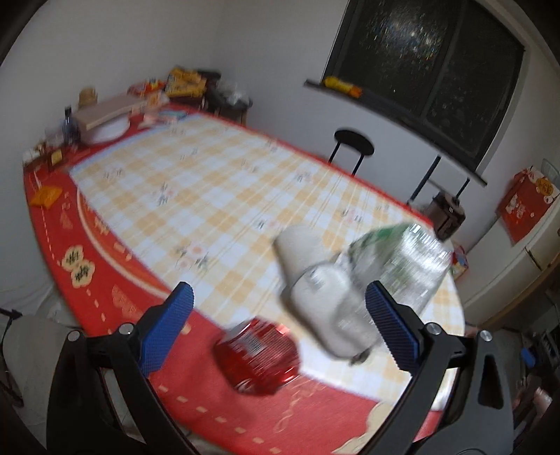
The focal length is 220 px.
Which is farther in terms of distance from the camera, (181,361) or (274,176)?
(274,176)

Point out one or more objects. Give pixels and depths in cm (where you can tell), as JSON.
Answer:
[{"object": "white cup", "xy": [308, 273], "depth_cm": 31.3}, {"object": "crushed red can", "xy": [257, 355], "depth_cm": 21.9}, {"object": "clear plastic bottle", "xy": [399, 270]}]

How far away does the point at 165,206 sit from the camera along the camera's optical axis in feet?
1.338

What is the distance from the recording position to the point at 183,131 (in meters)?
0.658

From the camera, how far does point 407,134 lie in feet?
3.879

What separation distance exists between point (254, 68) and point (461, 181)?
5.697 ft

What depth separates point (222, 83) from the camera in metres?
1.128

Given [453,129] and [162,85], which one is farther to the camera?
[453,129]

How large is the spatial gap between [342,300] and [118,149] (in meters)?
0.720

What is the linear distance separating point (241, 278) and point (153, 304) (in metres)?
0.151

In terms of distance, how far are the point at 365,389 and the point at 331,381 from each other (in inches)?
2.54

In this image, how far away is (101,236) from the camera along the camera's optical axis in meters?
0.309

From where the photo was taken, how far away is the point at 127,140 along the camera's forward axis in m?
0.551

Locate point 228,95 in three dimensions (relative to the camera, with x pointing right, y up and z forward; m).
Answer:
(-0.317, 0.790, 1.127)

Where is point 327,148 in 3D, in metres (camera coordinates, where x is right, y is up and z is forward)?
(0.336, 0.538, 1.446)

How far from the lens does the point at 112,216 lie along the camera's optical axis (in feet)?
1.136

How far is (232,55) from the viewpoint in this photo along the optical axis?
117.0 centimetres

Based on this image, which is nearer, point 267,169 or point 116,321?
point 116,321
